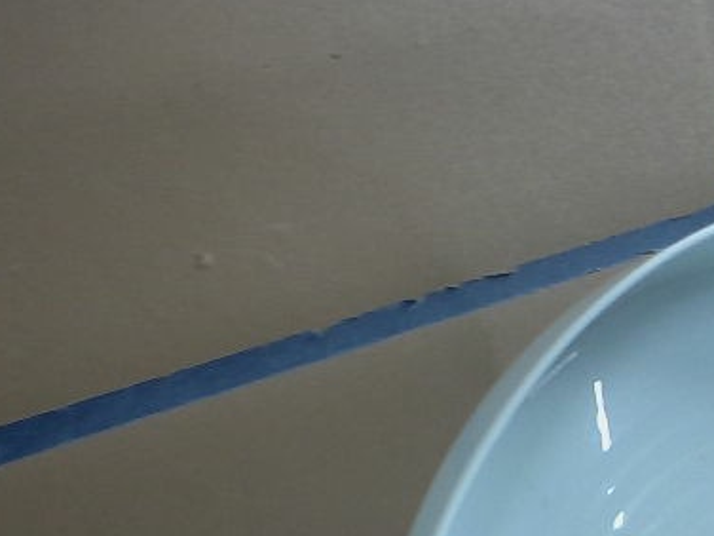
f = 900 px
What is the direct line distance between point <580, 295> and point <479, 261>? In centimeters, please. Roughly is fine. 4 cm.
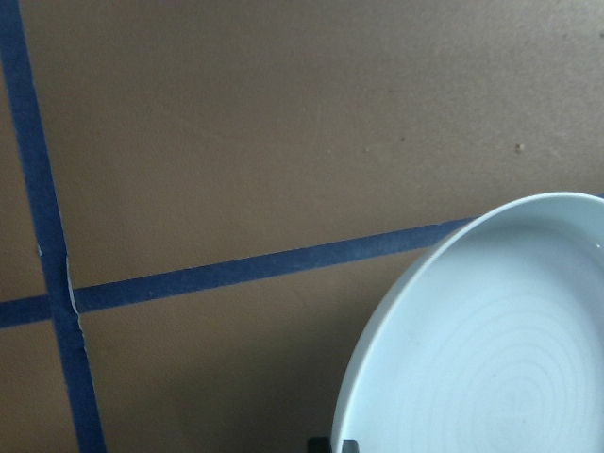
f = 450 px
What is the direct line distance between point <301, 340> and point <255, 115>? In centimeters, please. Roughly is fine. 10 cm.
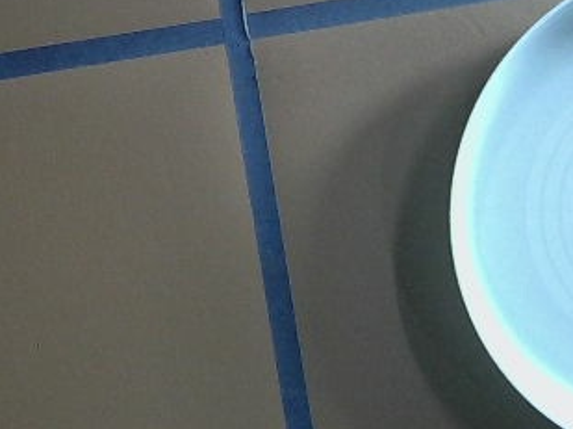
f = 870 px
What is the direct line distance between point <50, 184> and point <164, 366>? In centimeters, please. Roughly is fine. 8 cm.
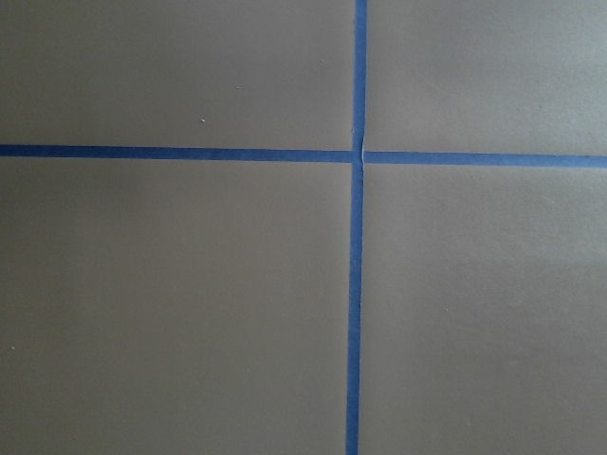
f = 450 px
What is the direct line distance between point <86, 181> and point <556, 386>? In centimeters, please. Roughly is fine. 42 cm.
